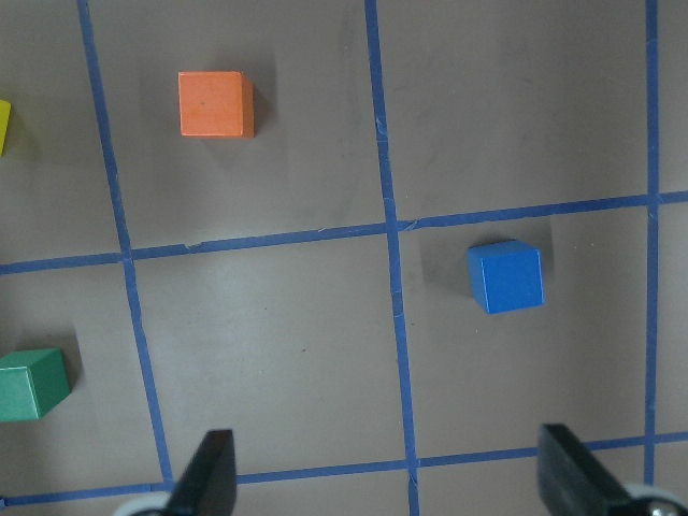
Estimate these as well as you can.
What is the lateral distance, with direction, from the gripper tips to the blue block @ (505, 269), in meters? 0.12 meters to the right
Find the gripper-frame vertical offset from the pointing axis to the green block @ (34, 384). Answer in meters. 0.08 meters down
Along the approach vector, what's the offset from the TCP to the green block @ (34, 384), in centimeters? Approx. 27 centimeters
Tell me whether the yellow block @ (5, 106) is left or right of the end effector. Left
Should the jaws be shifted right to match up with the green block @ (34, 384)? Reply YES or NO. NO
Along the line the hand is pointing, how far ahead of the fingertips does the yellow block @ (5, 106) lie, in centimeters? Approx. 28 centimeters
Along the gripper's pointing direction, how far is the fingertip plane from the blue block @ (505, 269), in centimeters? Approx. 26 centimeters
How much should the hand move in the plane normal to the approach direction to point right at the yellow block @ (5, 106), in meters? 0.30 meters to the left; 0.16 meters up
